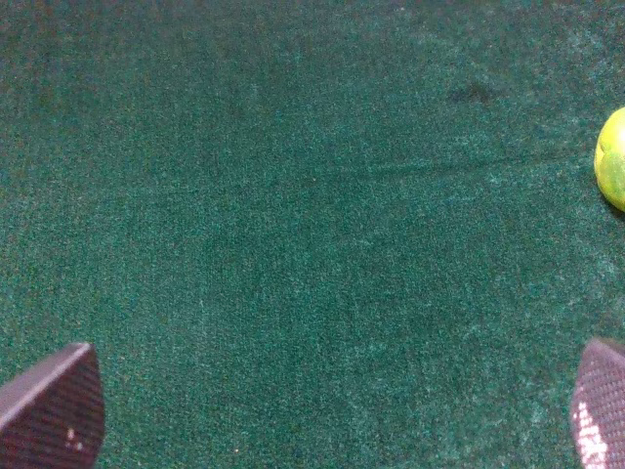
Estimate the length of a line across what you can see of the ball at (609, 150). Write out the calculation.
True span: about 6.1 cm
Endpoints: (609, 116), (609, 201)
Apparent span = 201 - 116 = 85 px
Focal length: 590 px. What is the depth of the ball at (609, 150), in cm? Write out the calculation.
Distance = focal length * true span / apparent span = 590 * 6.1 / 85 = 42.3 cm
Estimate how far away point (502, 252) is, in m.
0.42
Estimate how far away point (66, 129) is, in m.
0.48
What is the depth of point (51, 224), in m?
0.43
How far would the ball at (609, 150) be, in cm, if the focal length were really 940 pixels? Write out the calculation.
Distance = focal length * true span / apparent span = 940 * 6.1 / 85 = 67.5 cm
